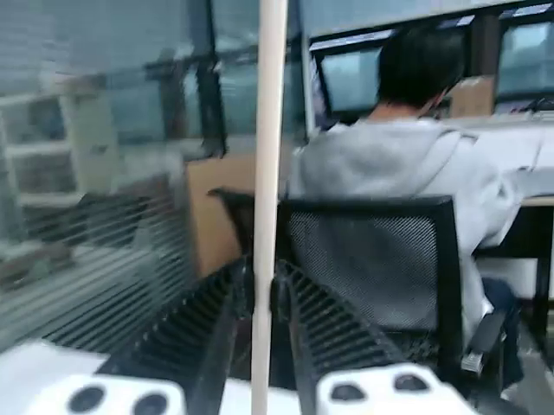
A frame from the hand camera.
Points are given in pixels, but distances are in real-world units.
> What's the as-the-crow-flies distance from the point at column 183, row 235 to the point at column 538, row 63? Roughly is fine. Tell me briefly.
Roughly 186 cm in a straight line.
> From this vantage point, how far off is the point at column 358, row 394? Roughly is fine. Tell me briefly.
Looks like 7 cm.
> Find the depth of the point at column 538, row 63. Roughly is fine. Tell me briefly.
190 cm.
> Tell me how far into the scene the point at column 344, row 54 sits, measured from the camera. Roughly is fine. Tell me briefly.
Around 231 cm.
> 5 cm — is the point at column 95, row 382 closer than that to the camera? Yes or no?
No.
